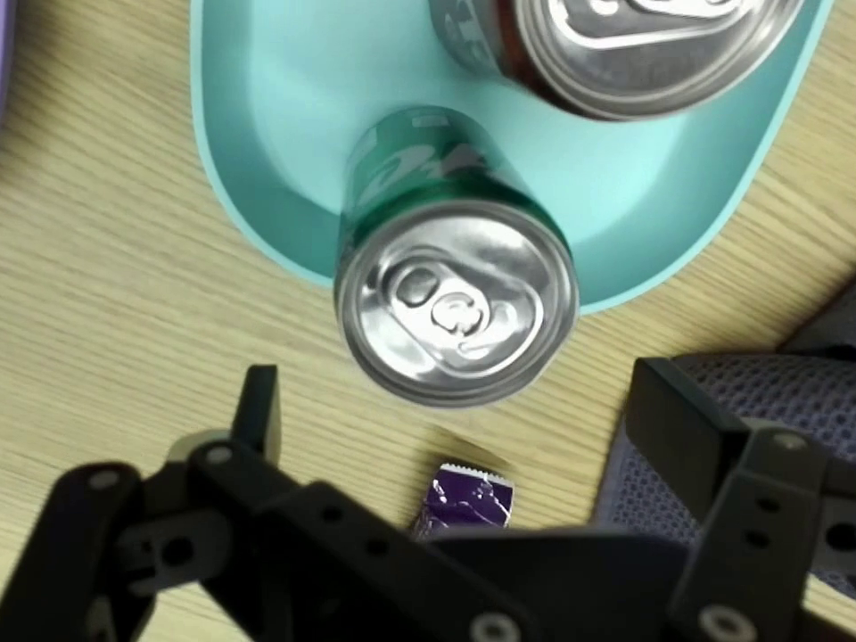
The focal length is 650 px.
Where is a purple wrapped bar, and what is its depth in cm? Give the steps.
Position in the image: (466, 497)
Edge pixels: (422, 500), (512, 500)
Apparent size = 512 - 422 = 90 px
Physical size ≈ 4.2 cm
Depth = focal length * physical size / apparent size = 650 * 4.2 / 90 = 30.3 cm
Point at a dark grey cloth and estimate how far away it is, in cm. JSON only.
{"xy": [816, 391], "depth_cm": 23.4}
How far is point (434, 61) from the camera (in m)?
0.223
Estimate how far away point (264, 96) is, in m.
0.228
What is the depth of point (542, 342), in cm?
14.8
